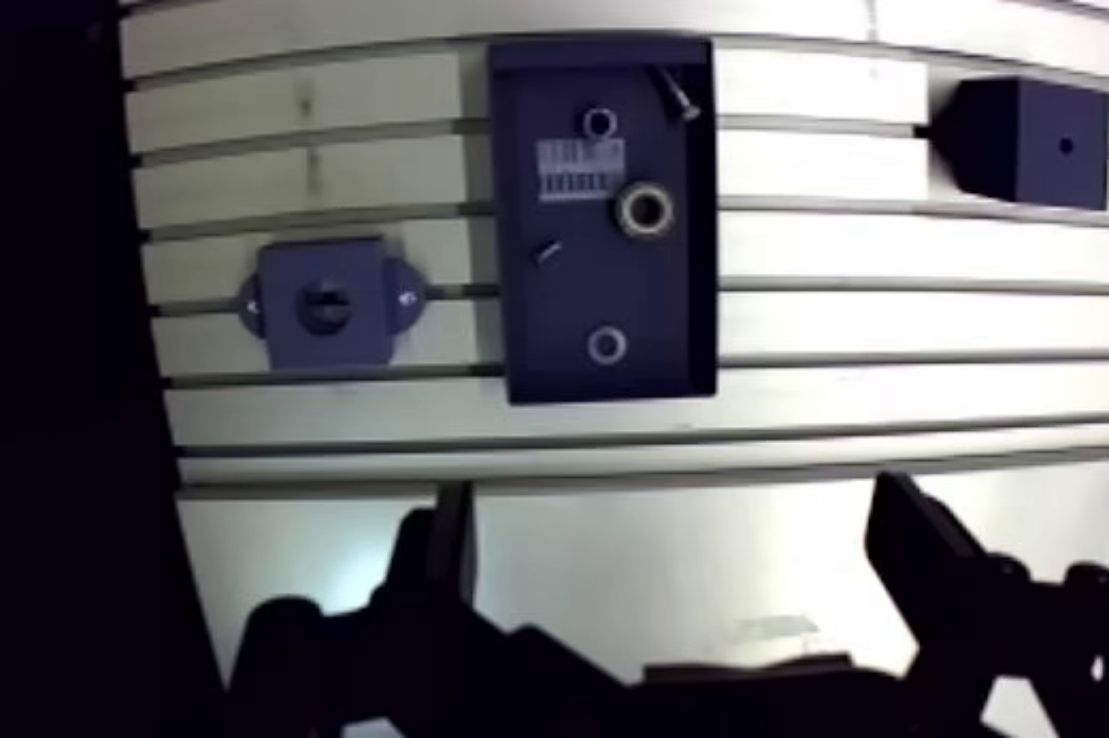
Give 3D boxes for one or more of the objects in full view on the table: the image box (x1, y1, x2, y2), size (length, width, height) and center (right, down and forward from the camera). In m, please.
dark blue box: [490, 34, 719, 404], [0.214, 0.126, 0.032], [0.030, -0.083, 0.466] m

